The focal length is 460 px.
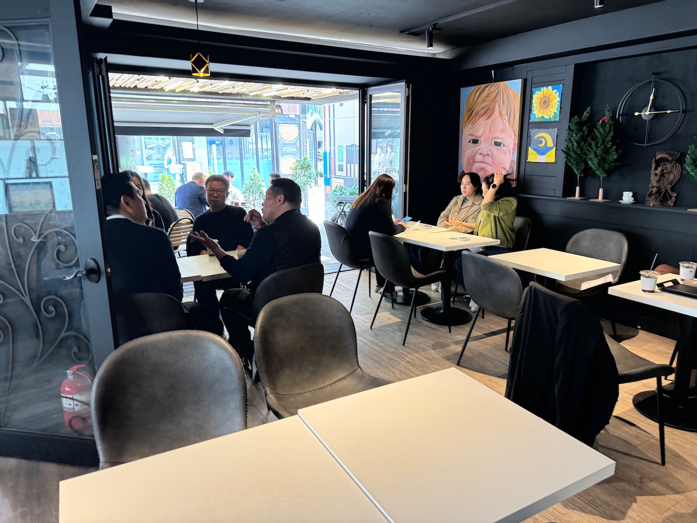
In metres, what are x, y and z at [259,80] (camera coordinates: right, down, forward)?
(-0.97, -1.97, 5.05)

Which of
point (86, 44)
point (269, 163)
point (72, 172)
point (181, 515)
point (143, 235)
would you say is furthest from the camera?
point (269, 163)

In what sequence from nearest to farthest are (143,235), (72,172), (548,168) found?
(72,172)
(143,235)
(548,168)

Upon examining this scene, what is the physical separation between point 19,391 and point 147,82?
4.85 m

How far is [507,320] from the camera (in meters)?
4.43

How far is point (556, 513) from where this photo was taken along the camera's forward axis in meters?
1.98

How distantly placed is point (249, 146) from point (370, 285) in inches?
373

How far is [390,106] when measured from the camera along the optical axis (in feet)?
18.5

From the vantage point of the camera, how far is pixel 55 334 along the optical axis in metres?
2.32

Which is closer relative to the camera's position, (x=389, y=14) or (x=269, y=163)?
(x=389, y=14)

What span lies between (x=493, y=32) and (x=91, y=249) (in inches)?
170

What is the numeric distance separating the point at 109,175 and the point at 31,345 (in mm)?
1012

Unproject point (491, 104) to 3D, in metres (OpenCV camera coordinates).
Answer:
(1.61, -1.76, 5.21)

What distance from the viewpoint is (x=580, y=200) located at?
4.45 metres

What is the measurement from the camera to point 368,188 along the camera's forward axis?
441 centimetres

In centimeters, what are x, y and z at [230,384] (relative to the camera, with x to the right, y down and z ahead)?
(-40, 42, 158)

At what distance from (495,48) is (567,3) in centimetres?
130

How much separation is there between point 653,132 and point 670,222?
0.81m

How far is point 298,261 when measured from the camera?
2854mm

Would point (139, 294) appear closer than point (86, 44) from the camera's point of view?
Yes

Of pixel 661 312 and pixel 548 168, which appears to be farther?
pixel 548 168

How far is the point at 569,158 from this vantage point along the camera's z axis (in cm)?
438

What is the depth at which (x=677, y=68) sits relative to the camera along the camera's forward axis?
3.79 metres
